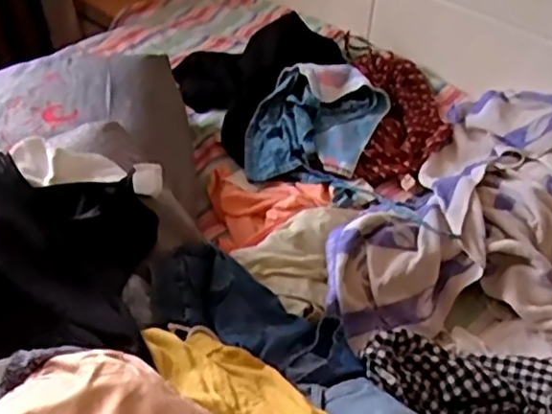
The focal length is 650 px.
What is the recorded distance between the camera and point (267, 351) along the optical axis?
809 mm

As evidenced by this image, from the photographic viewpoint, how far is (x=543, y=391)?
0.880 meters

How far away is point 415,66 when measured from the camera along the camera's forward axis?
1.468 m

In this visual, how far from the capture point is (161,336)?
0.754 metres

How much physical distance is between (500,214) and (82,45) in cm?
120.2

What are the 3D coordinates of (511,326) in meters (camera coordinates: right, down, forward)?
(0.377, 0.191, 1.022)

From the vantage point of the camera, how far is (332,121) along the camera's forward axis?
4.342ft

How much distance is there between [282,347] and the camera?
83.7 centimetres

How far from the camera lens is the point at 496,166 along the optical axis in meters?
1.219

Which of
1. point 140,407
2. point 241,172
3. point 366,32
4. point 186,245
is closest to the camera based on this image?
point 140,407

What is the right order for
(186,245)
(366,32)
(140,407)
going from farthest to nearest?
(366,32) > (186,245) > (140,407)

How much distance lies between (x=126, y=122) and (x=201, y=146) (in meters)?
0.236

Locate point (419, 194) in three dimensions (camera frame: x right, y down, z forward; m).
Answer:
(0.275, -0.025, 1.232)

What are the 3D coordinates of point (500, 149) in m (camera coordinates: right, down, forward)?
(0.444, -0.113, 1.262)

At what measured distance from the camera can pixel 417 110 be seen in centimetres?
140.0

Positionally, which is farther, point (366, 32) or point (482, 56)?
point (366, 32)

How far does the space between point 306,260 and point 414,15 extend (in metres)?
0.710

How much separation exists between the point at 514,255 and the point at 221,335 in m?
0.496

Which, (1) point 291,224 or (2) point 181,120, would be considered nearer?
(1) point 291,224

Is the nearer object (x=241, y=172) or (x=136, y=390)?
(x=136, y=390)

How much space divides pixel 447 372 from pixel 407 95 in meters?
0.743

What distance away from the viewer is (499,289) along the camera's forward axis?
1.023 metres

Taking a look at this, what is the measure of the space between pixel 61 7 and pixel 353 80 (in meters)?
1.195
